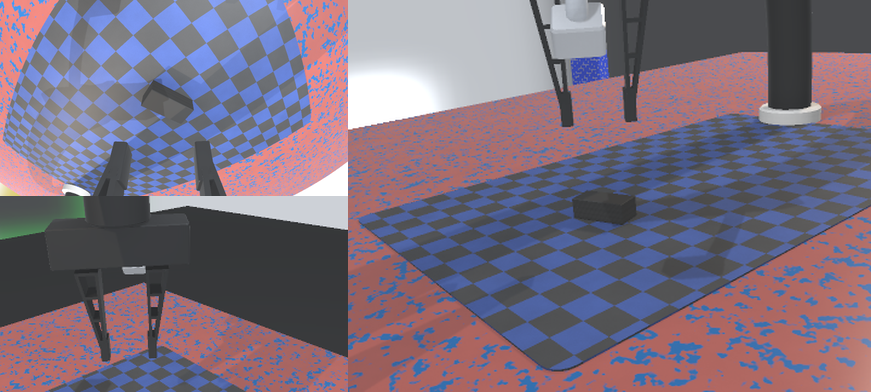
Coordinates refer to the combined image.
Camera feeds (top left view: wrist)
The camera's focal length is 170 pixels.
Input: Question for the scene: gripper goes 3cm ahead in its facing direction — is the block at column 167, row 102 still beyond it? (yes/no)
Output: Yes
